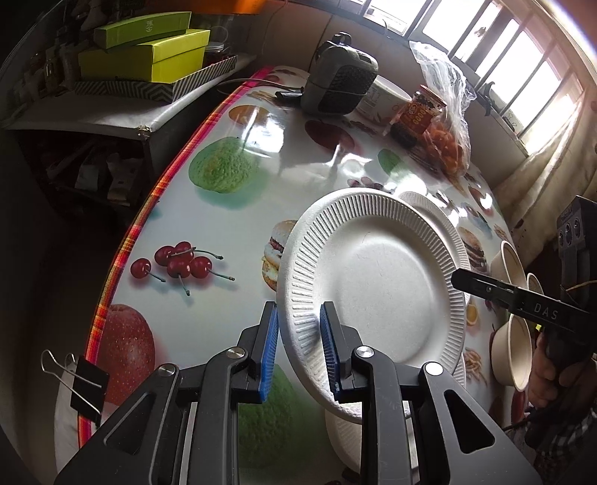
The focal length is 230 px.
(1) So how far away from us is the spot at pixel (220, 107) in this picture? Tell me briefly.
Solution: Maybe 27.7 centimetres.
(2) Straight-line distance, the spot at pixel (428, 87) to the spot at pixel (173, 379)? Tell me briefly.
Solution: Around 60.0 centimetres.
(3) Would you say the spot at pixel (355, 153) or the spot at pixel (173, 379) is farther from the camera? Answer in a sentence.
Solution: My answer is the spot at pixel (355, 153).
(4) Give the depth of the spot at pixel (428, 87) relative to the camera. Tell me briefly.
Solution: 35.1 centimetres, roughly.
